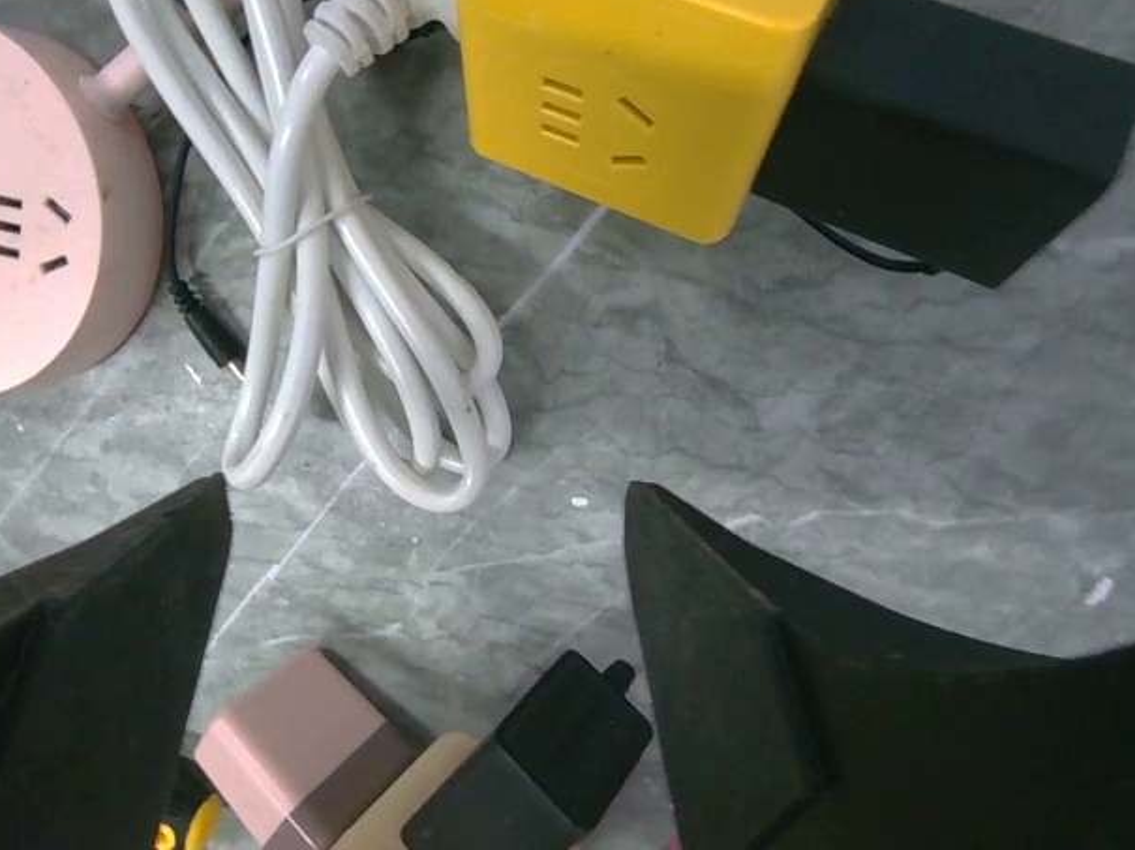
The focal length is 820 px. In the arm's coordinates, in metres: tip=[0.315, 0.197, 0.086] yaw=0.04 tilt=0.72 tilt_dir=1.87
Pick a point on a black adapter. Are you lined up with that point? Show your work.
Black adapter: at (944, 128)
Where the gripper would land, going straight down: (485, 435)
Error right in the picture: about 0.081 m
Error up in the picture: about 0.063 m
Picture right, in the arm's axes = (cos(yaw), sin(yaw)) = (cos(0.04), sin(0.04)) = (0.999, 0.040)
Picture up, in the arm's axes = (-sin(yaw), cos(yaw)) = (-0.040, 0.999)
Move = error right * picture right + error up * picture up = 0.081 * (0.999, 0.040) + 0.063 * (-0.040, 0.999) = (0.078, 0.066) m
Goal = tip + move = (0.315, 0.197) + (0.078, 0.066) = (0.393, 0.263) m
Length of the move = sqrt(0.078^2 + 0.066^2) = 0.102 m
Lined up (within 0.02 m)? 0.102 >= 0.02, so no
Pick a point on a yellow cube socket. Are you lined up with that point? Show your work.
Yellow cube socket: at (644, 62)
Where the gripper would land, going straight down: (485, 435)
Error right in the picture: about 0.036 m
Error up in the picture: about 0.075 m
Picture right, in the arm's axes = (cos(yaw), sin(yaw)) = (cos(0.04), sin(0.04)) = (0.999, 0.040)
Picture up, in the arm's axes = (-sin(yaw), cos(yaw)) = (-0.040, 0.999)
Move = error right * picture right + error up * picture up = 0.036 * (0.999, 0.040) + 0.075 * (-0.040, 0.999) = (0.033, 0.076) m
Goal = tip + move = (0.315, 0.197) + (0.033, 0.076) = (0.348, 0.273) m
Length of the move = sqrt(0.033^2 + 0.076^2) = 0.083 m
Lined up (within 0.02 m)? 0.083 >= 0.02, so no
